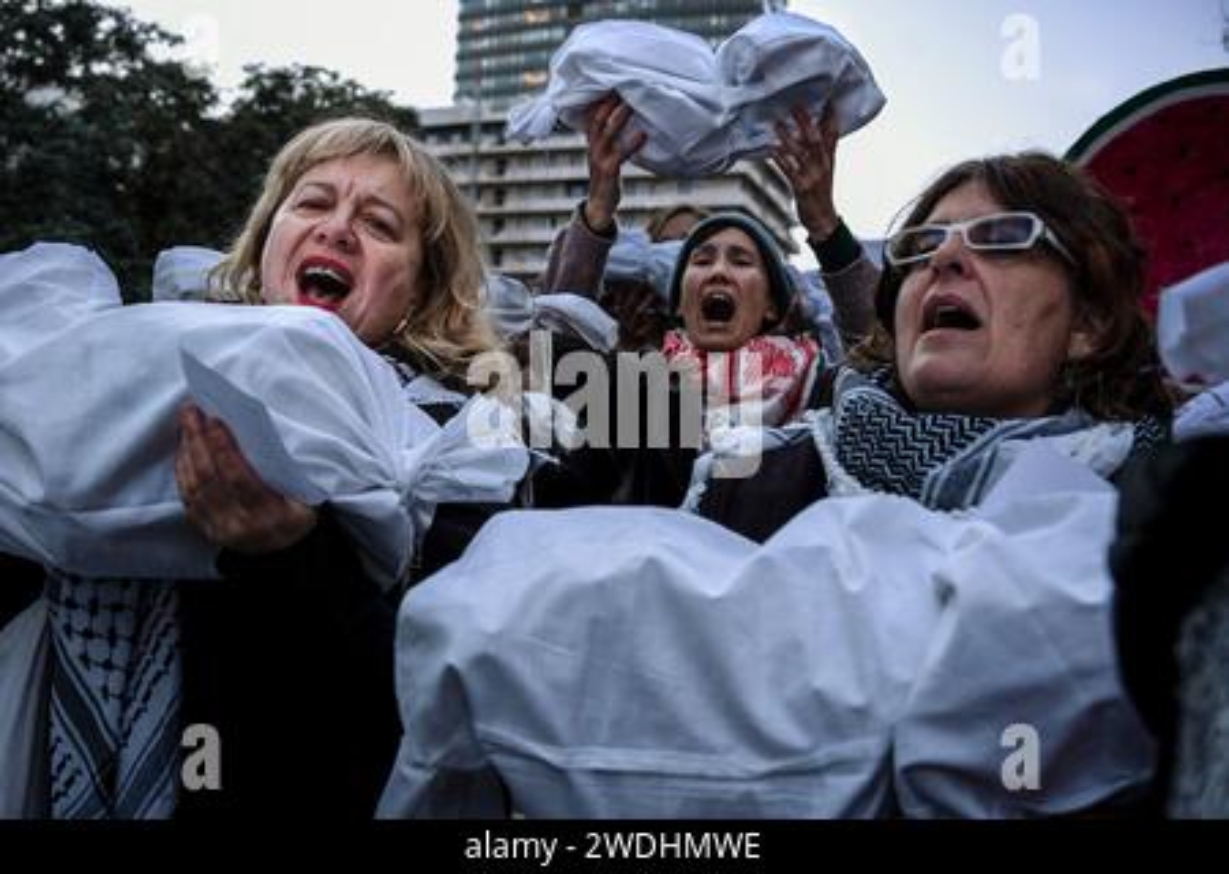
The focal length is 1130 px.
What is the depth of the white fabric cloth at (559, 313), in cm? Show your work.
Edge pixels: (486, 305), (616, 322)
Physical size ≈ 33.2 cm
Apparent size = √((616 - 486)² + (322 - 305)²) = 131 px
Depth = focal length × physical size / apparent size = 1130 × 33.2 / 131 = 286.4 cm
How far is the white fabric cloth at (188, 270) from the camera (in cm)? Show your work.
Edge pixels: (154, 262), (221, 262)
Physical size ≈ 12.0 cm
Apparent size = 221 - 154 = 67 px
Depth = focal length × physical size / apparent size = 1130 × 12.0 / 67 = 202.4 cm
